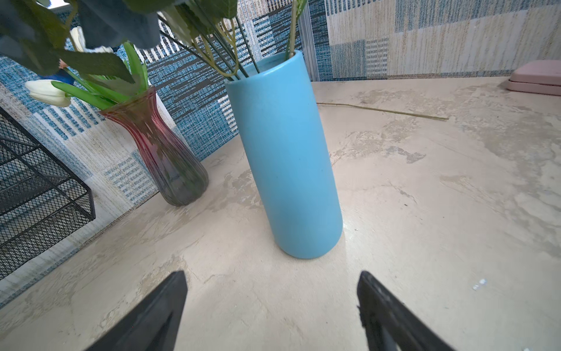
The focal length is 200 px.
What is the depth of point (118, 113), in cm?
31.3
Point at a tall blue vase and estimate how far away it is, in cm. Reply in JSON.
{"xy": [271, 98], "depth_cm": 15.1}
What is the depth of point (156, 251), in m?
0.355
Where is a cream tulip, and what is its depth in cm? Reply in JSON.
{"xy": [41, 89], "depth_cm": 26.7}
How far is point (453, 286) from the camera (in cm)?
19.2
